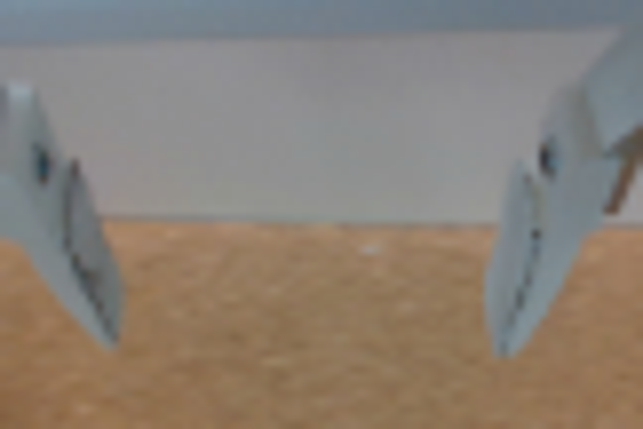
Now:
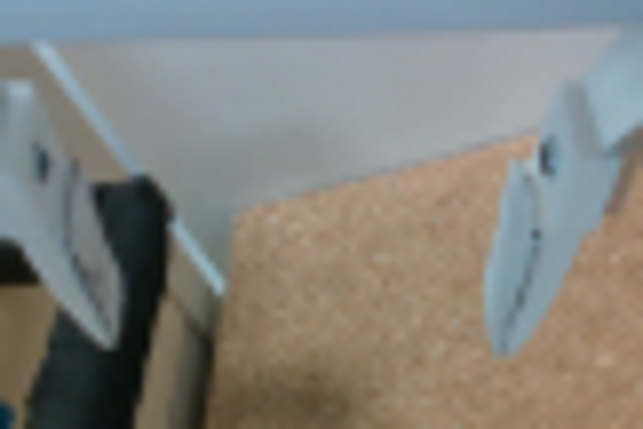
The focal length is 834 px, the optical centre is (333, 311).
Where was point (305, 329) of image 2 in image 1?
out of view
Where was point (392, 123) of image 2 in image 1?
[117, 175]
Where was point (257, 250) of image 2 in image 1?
out of view
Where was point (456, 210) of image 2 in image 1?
[153, 275]
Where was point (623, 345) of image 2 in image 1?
out of view
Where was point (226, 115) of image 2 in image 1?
out of view
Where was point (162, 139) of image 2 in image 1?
out of view
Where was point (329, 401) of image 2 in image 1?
out of view
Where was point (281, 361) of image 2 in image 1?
out of view
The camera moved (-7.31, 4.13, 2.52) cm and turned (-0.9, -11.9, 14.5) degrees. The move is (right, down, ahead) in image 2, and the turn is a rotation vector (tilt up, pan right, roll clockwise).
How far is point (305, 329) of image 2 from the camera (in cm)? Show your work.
In image 1: out of view, so can't triangulate
Depth: about 44.2 cm
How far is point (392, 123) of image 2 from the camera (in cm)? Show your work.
In image 1: (117, 175)
Lens distortion: small
Without the rotation = (117, 175) rotated by (0.9, 11.9, -14.5) degrees = (265, 202)
Parallax in x = 265 - 392 = -127 px
Pixels from centre = 265 - 333 = -68 px
Depth = (focal length * move right - pixels from centre * move ahead) / parallax = (834 * (-7.31) - (-68) * 2.52) / (-127) = (-6096.54 - (-171.36)) / (-127) = -5925.18 / (-127) = 46.7 cm
